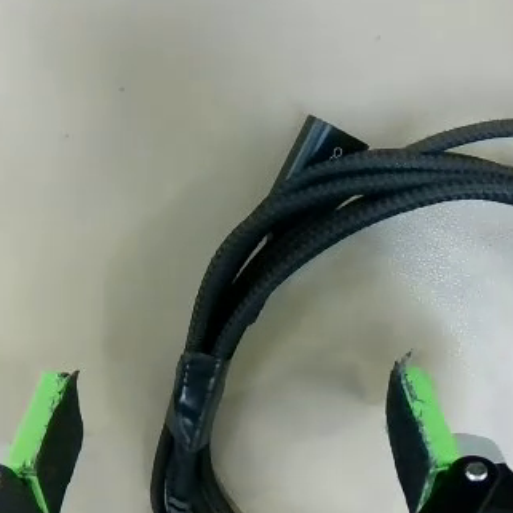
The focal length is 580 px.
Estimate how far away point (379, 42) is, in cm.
14.6
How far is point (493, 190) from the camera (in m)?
0.134
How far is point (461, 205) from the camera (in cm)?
15.2
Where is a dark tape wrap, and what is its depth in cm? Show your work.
Position in the image: (198, 371)
Edge pixels: (174, 397), (216, 407)
Size in the image = √((216 − 174)² + (407 − 397)²) = 43 px
Physical size ≈ 1.1 cm
Distance = focal length × physical size / size in the image = 580 × 1.1 / 43 = 14.8 cm
